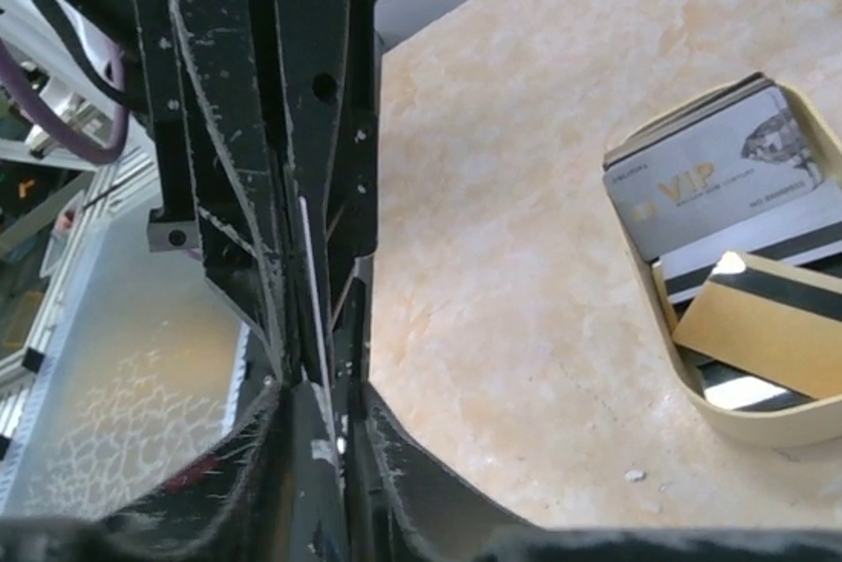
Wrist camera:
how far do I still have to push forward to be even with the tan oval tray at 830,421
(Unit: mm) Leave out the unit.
48
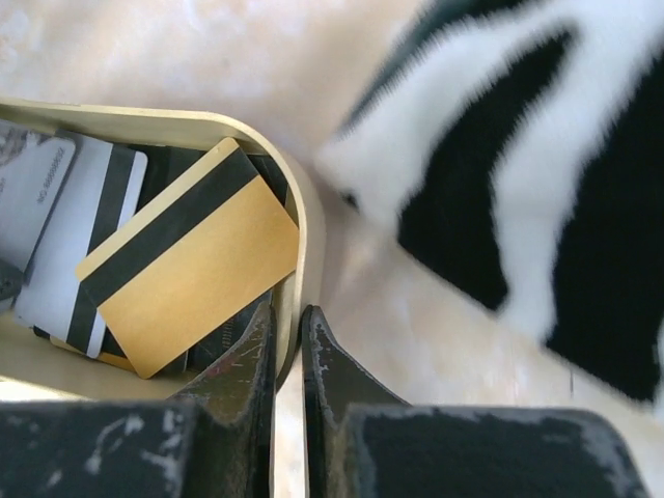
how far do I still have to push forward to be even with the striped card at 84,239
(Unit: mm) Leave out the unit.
40
